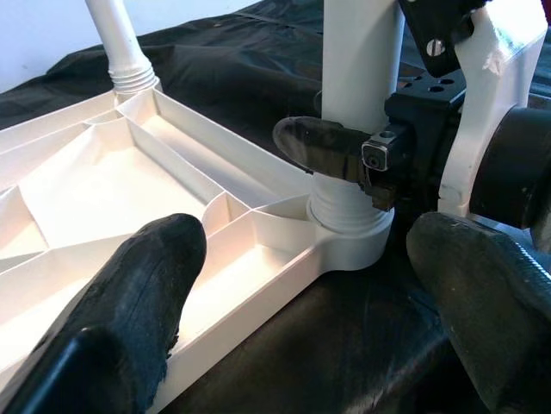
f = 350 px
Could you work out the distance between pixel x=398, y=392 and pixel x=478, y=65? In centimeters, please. Around 15.9 cm, point to point.
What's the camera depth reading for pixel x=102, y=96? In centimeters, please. It's roughly 37.2 cm from the lens.
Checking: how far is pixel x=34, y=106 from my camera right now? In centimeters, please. About 43.6 cm.
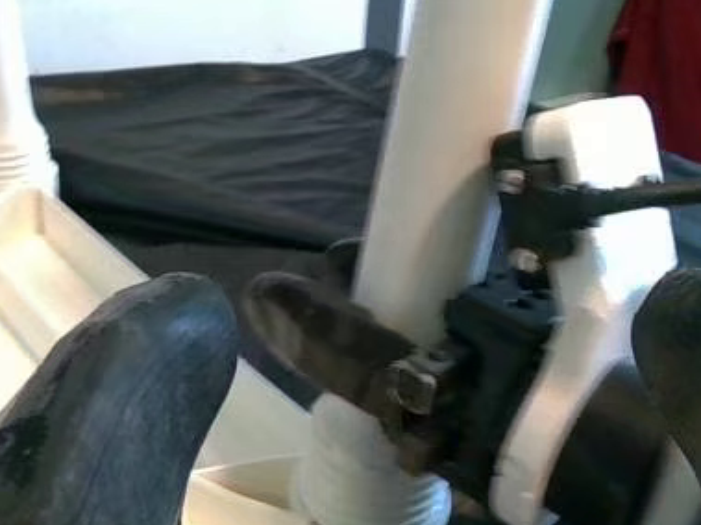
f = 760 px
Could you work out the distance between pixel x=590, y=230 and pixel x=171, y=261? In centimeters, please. Around 31.6 cm, point to point.
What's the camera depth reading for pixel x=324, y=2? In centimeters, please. It's roughly 93.7 cm from the lens.
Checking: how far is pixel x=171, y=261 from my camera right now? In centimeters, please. About 44.5 cm.
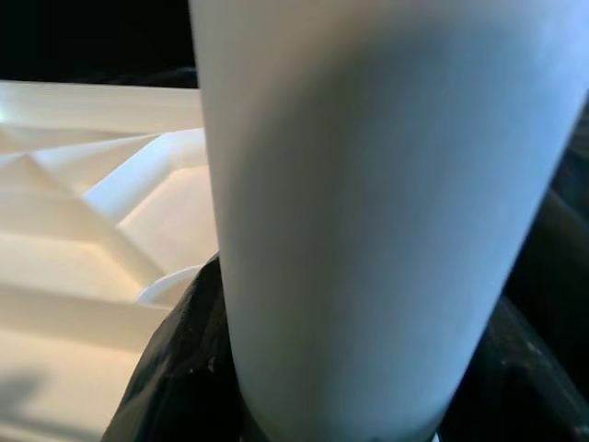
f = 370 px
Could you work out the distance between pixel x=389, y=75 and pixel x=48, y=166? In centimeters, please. Around 27.1 cm, point to point.
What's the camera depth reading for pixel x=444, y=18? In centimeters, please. It's roughly 3.9 cm from the lens.
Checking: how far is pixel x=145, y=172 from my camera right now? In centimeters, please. About 25.5 cm.
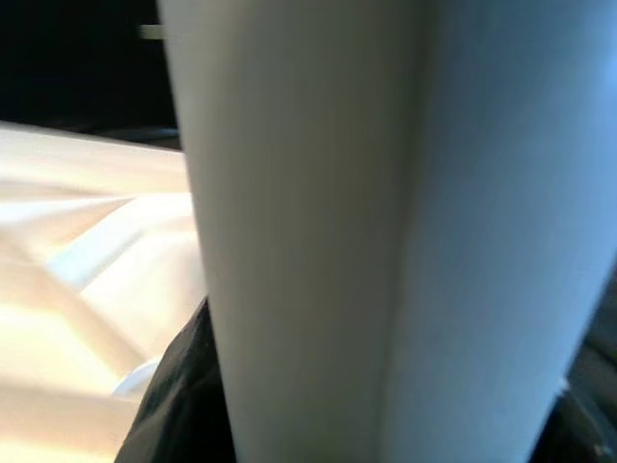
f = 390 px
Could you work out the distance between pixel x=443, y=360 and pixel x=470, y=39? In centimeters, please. Around 4.1 cm, point to point.
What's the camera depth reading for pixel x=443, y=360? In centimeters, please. It's roughly 5.4 cm from the lens.
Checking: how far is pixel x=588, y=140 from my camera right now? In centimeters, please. About 4.6 cm.
